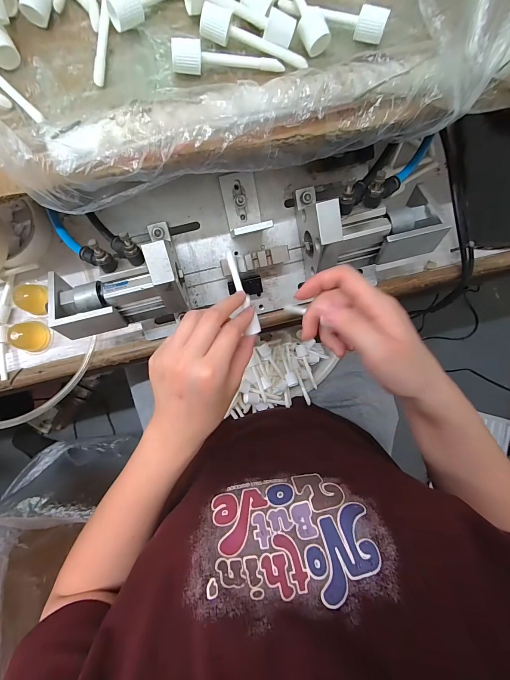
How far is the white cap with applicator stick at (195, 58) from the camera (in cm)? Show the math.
Endpoints: (172, 66), (284, 66)
Real size ≈ 8.3 cm
Size in the image = 284 − 172 = 112 px
Focal length ≈ 300 px
Distance = focal length × real size / size in the image = 300 × 8.3 / 112 = 22.2 cm
